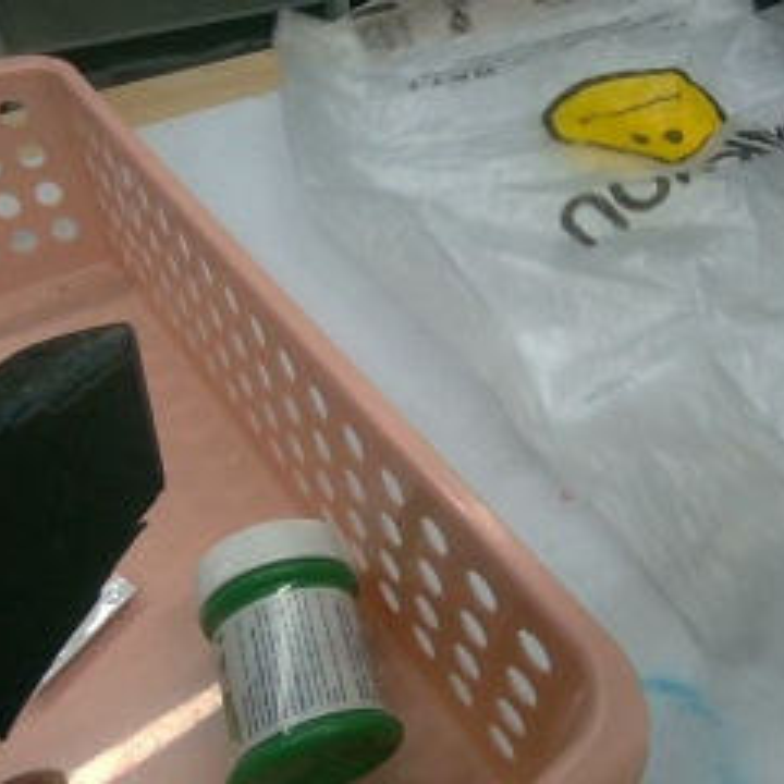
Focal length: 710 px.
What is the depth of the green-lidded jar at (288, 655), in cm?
15.5
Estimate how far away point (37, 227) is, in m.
0.270
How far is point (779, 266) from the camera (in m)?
0.324
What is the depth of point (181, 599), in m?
0.200
